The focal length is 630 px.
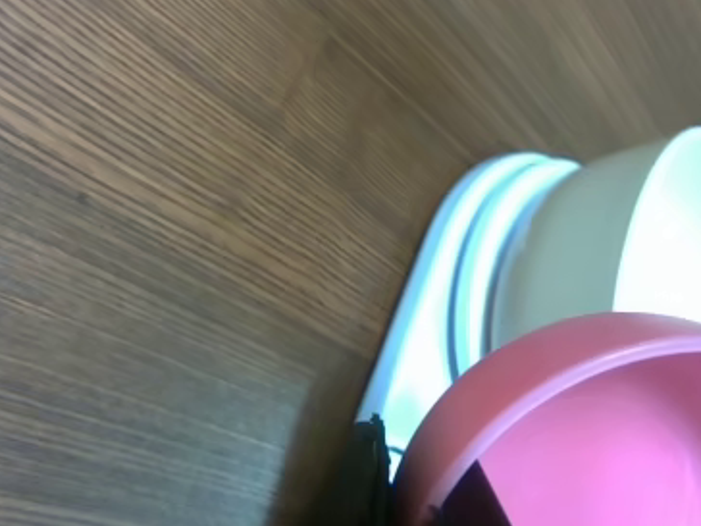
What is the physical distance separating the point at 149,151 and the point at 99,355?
0.064 m

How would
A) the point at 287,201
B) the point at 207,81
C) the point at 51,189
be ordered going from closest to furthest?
the point at 51,189
the point at 207,81
the point at 287,201

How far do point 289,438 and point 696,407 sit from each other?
0.166m

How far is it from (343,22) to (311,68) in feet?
0.086

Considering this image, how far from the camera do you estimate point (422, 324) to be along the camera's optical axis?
250mm

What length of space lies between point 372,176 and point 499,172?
58mm

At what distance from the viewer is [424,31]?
0.894ft

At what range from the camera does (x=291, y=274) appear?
0.771 feet

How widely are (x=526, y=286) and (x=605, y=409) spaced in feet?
0.406

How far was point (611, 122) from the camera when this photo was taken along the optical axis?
38.0cm

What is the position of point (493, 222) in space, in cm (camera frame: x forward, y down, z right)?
(25.0, -1.7, 5.9)

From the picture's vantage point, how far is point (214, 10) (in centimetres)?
21.0

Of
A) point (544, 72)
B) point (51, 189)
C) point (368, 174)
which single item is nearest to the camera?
point (51, 189)

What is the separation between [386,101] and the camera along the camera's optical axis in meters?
0.260

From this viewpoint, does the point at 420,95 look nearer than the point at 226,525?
No

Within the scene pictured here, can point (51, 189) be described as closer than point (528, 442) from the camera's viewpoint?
No

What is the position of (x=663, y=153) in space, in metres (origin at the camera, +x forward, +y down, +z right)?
(0.202, -0.037, 0.107)

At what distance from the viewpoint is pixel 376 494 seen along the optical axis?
7.6 cm

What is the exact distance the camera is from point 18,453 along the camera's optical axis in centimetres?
18.3

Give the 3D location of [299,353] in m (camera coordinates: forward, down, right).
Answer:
(0.239, 0.034, -0.018)

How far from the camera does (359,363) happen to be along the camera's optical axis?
0.258 meters

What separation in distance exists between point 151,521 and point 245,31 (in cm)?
16.4

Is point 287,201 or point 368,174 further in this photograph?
point 368,174
